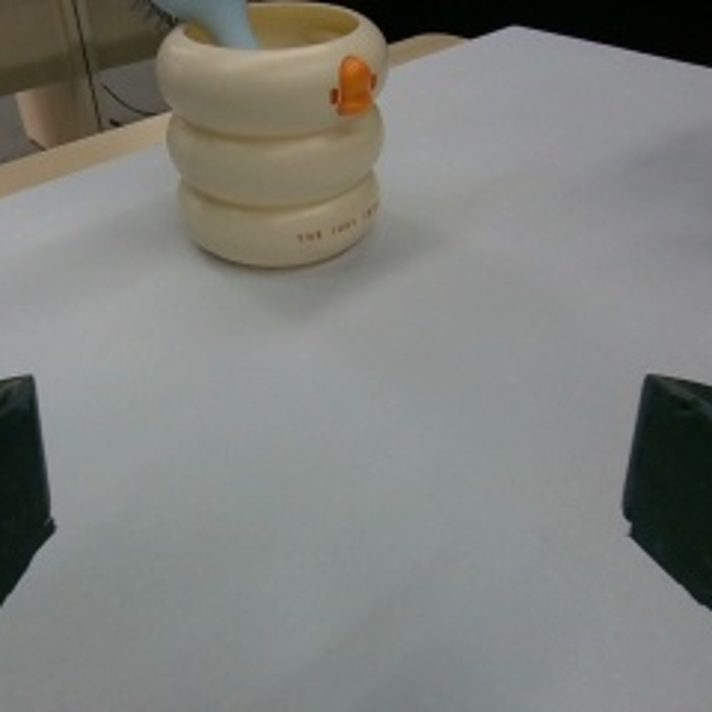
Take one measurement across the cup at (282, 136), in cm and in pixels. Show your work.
Real size ≈ 9.7 cm
Edge pixels: (167, 136), (381, 136)
Size in pixels = 381 - 167 = 214 px
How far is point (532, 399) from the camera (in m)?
0.248
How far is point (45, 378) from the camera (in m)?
0.264
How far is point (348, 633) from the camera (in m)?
0.179
